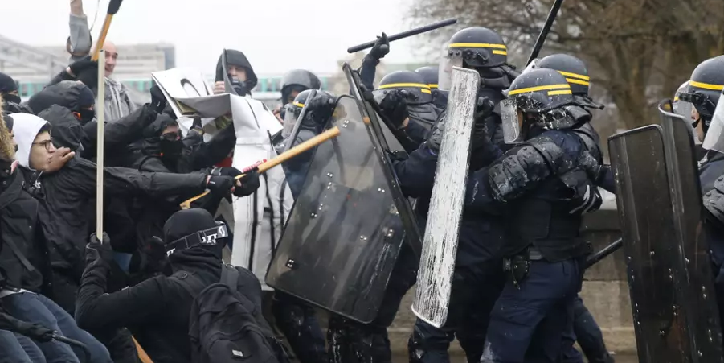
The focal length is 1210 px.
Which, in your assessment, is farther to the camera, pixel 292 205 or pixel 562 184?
pixel 292 205

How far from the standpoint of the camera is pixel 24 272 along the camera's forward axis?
488 centimetres

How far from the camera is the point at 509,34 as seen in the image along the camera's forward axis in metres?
18.6

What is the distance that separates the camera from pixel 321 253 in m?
5.69

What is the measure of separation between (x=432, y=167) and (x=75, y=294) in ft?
6.16

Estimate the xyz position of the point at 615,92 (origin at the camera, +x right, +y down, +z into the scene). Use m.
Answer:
(3.83, -1.34, 18.34)

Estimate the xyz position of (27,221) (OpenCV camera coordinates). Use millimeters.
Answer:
(-1384, 166, 4979)

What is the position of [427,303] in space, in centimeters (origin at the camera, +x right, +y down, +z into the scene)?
(25, 48, 470)

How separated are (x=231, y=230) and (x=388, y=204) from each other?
125 centimetres

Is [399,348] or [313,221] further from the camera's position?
[399,348]

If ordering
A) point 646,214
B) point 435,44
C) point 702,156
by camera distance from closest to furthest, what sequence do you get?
point 646,214
point 702,156
point 435,44

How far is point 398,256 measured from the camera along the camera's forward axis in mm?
5602

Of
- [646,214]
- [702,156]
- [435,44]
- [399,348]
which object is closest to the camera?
[646,214]

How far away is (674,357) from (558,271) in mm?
1563

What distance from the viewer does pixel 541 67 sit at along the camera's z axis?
5.52m

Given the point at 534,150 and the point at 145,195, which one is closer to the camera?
the point at 534,150

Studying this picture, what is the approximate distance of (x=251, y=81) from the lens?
25.0ft

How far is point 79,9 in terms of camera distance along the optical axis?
6.64 metres

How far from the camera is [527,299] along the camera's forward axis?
4682 mm

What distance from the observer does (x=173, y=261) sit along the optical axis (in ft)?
15.4

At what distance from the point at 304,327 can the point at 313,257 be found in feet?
2.87

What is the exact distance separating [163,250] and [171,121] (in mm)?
1118

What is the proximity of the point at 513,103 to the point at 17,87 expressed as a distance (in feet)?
10.7
